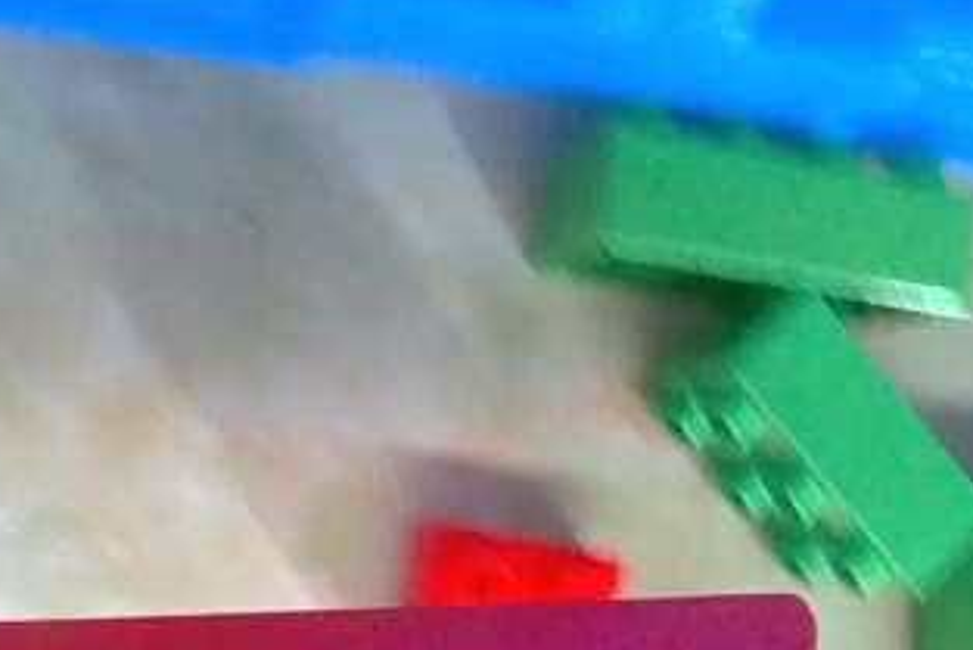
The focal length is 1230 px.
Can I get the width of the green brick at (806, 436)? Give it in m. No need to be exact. 0.03 m
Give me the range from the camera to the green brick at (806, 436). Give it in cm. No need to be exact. 19 cm
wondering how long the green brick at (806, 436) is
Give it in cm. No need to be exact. 5 cm
